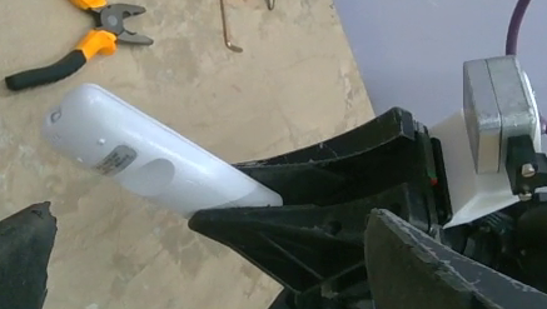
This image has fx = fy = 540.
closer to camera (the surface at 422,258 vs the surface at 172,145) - the surface at 422,258
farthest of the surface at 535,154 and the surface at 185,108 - the surface at 185,108
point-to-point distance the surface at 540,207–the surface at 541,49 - 47.3 cm
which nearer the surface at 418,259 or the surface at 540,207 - the surface at 418,259
